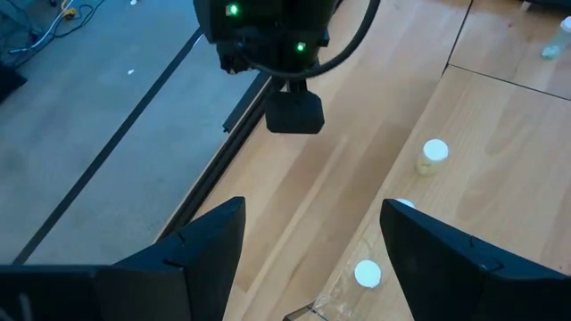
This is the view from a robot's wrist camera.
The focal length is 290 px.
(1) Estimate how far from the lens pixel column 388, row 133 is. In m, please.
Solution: about 0.464 meters
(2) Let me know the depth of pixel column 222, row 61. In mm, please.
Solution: about 301 millimeters
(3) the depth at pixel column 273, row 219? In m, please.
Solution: about 0.452 meters
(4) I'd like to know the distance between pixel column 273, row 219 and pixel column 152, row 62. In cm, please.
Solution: about 181.4 centimeters
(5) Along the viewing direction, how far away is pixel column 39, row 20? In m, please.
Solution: about 2.296 meters
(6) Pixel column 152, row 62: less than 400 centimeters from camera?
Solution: yes
